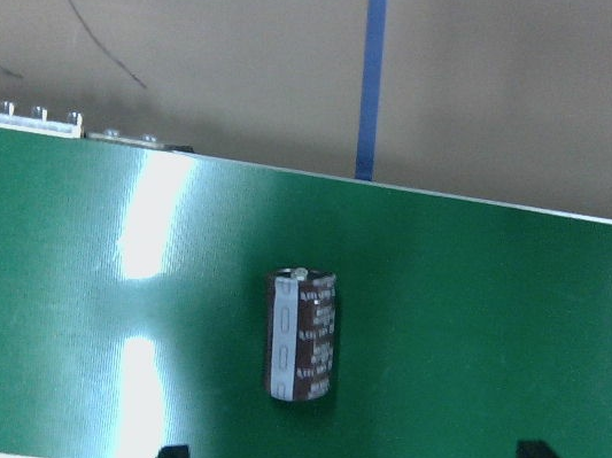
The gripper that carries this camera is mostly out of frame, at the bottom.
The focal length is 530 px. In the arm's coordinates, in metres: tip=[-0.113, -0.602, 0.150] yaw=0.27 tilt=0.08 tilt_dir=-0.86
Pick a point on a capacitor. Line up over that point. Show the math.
Capacitor: at (300, 344)
Where the gripper would land: (329, 362)
Offset right in the picture ≈ -0.013 m
Offset up in the picture ≈ 0.011 m
Picture right, in the arm's axes = (cos(yaw), sin(yaw)) = (cos(0.27), sin(0.27)) = (0.964, 0.267)
Picture up, in the arm's axes = (-sin(yaw), cos(yaw)) = (-0.267, 0.964)
Move = offset right × picture right + offset up × picture up = -0.013 × (0.964, 0.267) + 0.011 × (-0.267, 0.964) = (-0.015, 0.007) m
Goal = tip + move = (-0.113, -0.602) + (-0.015, 0.007) = (-0.128, -0.595) m
Length of the move = √((-0.015)² + 0.007²) = 0.017 m
Lined up to begin with (within 0.02 m)? 0.017 < 0.02, so yes
